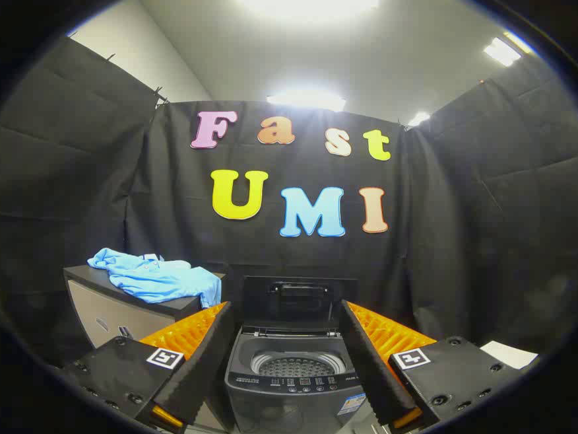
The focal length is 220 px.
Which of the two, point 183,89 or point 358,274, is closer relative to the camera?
point 358,274

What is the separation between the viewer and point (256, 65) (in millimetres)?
1951

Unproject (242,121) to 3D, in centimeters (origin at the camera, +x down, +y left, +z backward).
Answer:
(-71.3, 30.3, -125.5)

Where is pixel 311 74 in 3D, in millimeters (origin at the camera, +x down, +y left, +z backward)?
(-1986, -259, -2081)

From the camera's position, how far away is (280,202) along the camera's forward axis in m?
1.18

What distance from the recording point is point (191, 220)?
3.603 ft

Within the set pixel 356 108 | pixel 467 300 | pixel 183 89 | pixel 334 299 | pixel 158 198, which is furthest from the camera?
pixel 356 108

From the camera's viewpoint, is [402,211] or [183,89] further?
[183,89]

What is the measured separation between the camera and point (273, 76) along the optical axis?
2.15 meters

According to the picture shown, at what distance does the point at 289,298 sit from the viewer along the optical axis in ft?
1.98

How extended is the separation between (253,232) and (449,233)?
104.3 cm

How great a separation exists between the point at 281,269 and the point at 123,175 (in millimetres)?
1076

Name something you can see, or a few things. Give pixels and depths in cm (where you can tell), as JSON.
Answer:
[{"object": "white sheet", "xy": [510, 354]}, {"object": "dark-topped cabinet", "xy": [117, 310]}, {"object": "light blue garment", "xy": [154, 279], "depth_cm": 40.0}, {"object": "small top-loading washing machine", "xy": [291, 382]}]

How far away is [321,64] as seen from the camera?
1872 mm

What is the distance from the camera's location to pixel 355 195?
1.19 metres

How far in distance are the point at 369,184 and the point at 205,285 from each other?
109.5cm

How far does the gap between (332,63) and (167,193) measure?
234.0 centimetres

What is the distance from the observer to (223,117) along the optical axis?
1.23 m
